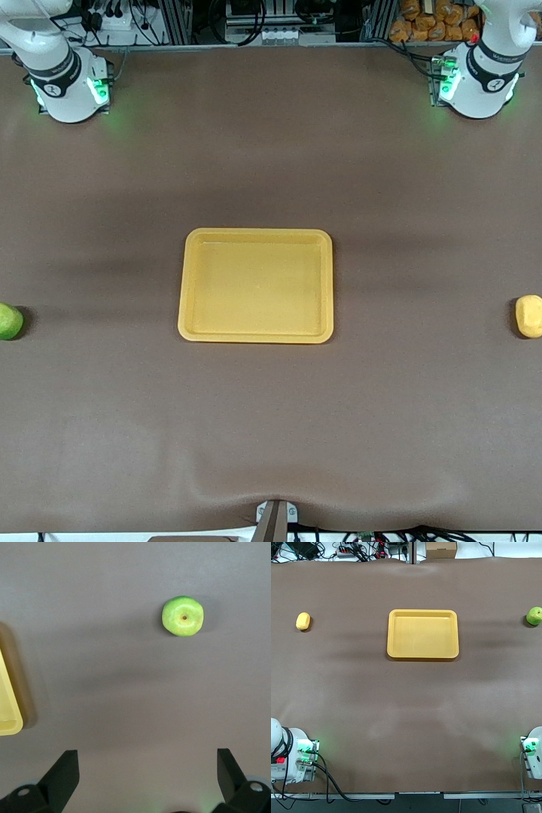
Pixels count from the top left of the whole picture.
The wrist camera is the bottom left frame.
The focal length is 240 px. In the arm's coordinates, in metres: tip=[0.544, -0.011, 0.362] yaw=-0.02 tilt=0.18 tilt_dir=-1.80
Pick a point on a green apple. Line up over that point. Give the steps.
Green apple: pixel (181, 617)
Spot straight below the gripper: (163, 646)
Gap right in the image ~ 0.037 m
Gap up in the image ~ 0.068 m
Image right, in the arm's axes = (cos(yaw), sin(yaw)) = (cos(-0.02), sin(-0.02)) = (1.000, -0.020)
Image up, in the arm's axes = (-sin(yaw), cos(yaw)) = (0.020, 1.000)
Move = gap right * image right + gap up * image up = 0.037 * (1.000, -0.020) + 0.068 * (0.020, 1.000) = (0.038, 0.067) m
New position = tip + move = (0.544, -0.011) + (0.038, 0.067) = (0.582, 0.056) m
Distance to move = sqrt(0.038**2 + 0.067**2) = 0.077 m
Lined up already (within 0.02 m)? 0.077 >= 0.02, so no
